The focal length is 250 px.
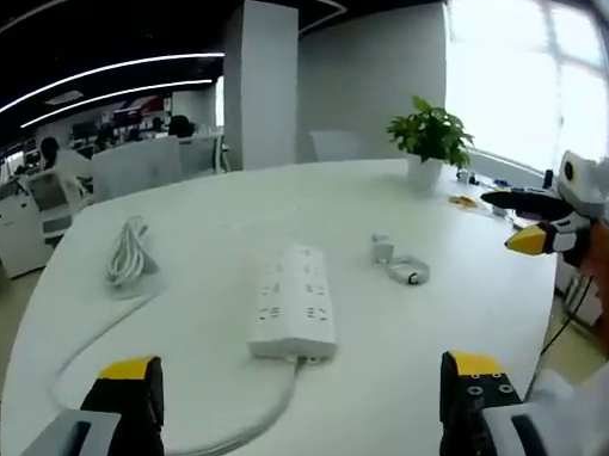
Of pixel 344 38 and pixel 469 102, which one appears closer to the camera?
pixel 469 102

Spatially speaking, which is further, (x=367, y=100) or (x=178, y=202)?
(x=367, y=100)

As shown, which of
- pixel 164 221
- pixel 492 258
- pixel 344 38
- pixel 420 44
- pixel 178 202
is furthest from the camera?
pixel 344 38

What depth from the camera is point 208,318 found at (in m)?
0.292

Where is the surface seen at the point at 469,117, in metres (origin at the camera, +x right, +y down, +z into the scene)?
(1.453, -0.985, 1.718)

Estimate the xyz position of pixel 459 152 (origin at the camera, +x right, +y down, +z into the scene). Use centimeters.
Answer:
(58.7, -29.4, 80.1)

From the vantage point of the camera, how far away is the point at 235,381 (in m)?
0.211

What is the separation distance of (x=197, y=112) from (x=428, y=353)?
18.485 ft

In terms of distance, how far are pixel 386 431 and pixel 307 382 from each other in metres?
0.093

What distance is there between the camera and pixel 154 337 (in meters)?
0.250

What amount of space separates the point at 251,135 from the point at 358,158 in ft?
5.016

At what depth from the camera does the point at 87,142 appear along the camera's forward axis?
342.6 cm

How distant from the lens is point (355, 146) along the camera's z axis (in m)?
1.707

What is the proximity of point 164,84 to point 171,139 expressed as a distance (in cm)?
443.0

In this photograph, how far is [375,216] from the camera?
617mm

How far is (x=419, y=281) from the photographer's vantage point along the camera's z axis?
360mm

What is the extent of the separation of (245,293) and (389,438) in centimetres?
26.4

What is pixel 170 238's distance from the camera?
0.497 metres

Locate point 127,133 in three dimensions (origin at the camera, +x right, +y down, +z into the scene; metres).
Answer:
(-3.490, -1.953, 3.867)

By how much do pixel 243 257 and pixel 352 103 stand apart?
9.720 ft

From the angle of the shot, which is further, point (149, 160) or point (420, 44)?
point (420, 44)

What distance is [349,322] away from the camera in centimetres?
29.3

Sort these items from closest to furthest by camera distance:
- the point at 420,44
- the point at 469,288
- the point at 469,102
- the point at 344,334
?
the point at 344,334 → the point at 469,288 → the point at 469,102 → the point at 420,44
